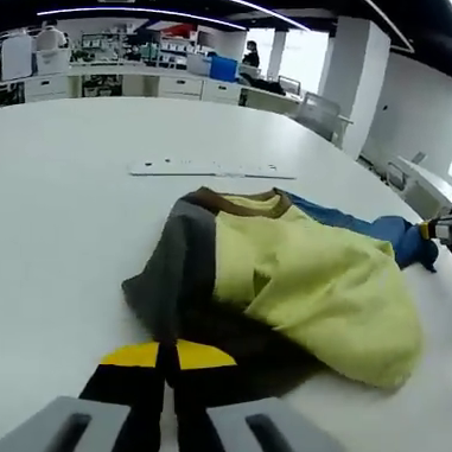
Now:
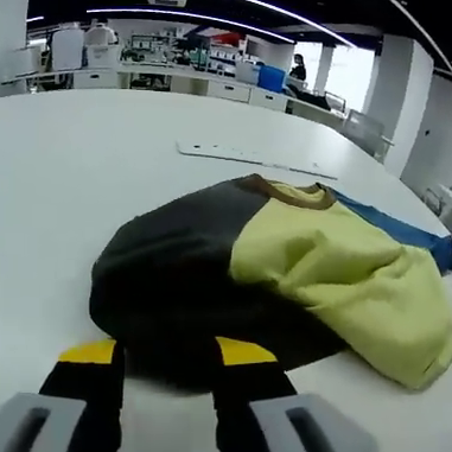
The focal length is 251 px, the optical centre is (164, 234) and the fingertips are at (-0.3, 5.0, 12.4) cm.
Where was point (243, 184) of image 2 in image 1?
[196, 200]
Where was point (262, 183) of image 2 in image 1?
[214, 197]
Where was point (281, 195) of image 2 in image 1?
[233, 206]
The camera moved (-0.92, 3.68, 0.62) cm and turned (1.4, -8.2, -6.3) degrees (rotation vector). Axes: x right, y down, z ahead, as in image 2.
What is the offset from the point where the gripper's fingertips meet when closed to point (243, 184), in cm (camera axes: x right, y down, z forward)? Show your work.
Match in image 1: (196, 200)
Lens distortion: too large to triangulate
Estimated depth ~ 26.9 cm
Right of the camera ~ 9.0 cm
Down from the camera ~ -5.6 cm
From the fingertips = (right, down, depth) - fingertips = (9.0, -5.6, 26.9) - (-0.3, 5.0, 12.4) = (9.3, -10.6, 14.5) cm
Would closing now pinch that exact spot? no
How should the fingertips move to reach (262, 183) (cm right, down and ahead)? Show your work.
Match in image 1: (214, 197)
Lens distortion: too large to triangulate
Estimated depth ~ 27.8 cm
Right of the camera ~ 11.7 cm
Down from the camera ~ -6.1 cm
From the fingertips = (right, down, depth) - fingertips = (11.7, -6.1, 27.8) - (-0.3, 5.0, 12.4) = (12.0, -11.1, 15.4) cm
Would closing now pinch that exact spot? no
